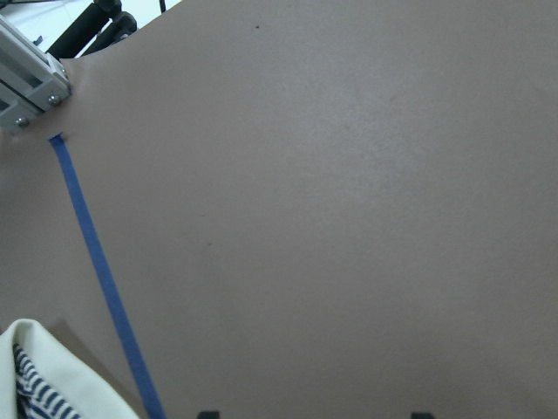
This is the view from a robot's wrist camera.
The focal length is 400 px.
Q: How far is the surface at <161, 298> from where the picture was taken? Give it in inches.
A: Somewhere near 10.2 inches.
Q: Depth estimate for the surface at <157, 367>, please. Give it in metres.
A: Estimated at 0.243 metres.
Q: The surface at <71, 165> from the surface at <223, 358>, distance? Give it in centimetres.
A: Just about 19.9 centimetres.
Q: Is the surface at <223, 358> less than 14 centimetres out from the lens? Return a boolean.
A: false
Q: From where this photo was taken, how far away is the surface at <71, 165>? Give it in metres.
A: Its depth is about 0.319 metres.
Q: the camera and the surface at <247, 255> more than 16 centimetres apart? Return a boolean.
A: true
